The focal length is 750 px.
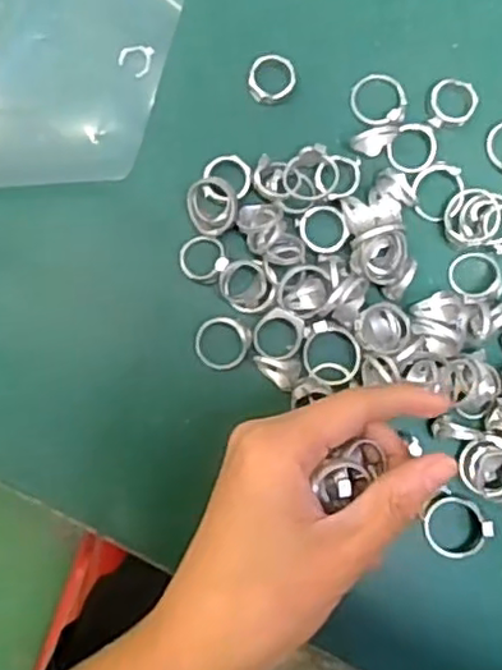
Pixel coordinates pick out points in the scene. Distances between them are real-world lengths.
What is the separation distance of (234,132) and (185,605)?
197 mm

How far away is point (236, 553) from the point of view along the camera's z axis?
254 mm

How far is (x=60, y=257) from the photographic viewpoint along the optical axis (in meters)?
0.334

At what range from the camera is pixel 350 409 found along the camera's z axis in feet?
0.901

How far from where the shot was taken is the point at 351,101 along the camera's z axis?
1.118ft

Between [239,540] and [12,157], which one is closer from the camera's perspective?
[239,540]

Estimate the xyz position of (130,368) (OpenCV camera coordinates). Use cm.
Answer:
(-5.3, 1.4, 33.9)

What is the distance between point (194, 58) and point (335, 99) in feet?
0.224

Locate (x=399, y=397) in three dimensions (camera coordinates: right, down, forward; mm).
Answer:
(56, 23, 286)

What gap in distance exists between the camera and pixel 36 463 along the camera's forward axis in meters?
0.332

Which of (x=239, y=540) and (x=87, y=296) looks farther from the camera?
(x=87, y=296)

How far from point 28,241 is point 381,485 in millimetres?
183

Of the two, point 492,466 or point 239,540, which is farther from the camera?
point 492,466

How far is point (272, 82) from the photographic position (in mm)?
334

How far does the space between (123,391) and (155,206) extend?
0.084 meters

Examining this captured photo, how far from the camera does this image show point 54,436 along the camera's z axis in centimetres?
33.5

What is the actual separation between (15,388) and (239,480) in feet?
0.405

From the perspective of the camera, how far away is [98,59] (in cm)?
33.4

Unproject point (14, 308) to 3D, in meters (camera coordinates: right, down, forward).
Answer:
(-0.104, -0.012, 0.332)

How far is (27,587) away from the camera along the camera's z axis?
3.486 feet

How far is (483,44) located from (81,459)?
0.886ft
